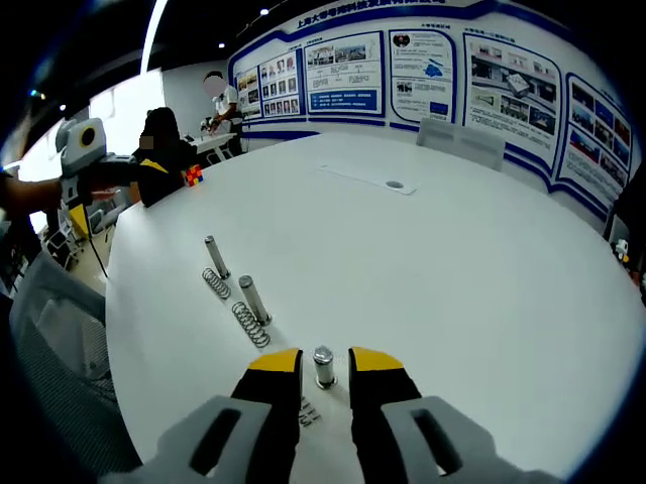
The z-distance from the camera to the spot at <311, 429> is 11 centimetres.
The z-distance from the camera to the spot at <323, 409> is 13 centimetres.
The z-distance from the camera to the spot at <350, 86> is 190 centimetres.
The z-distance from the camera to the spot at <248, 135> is 372 centimetres.
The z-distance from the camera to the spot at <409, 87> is 151 centimetres.
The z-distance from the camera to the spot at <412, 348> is 16 centimetres.
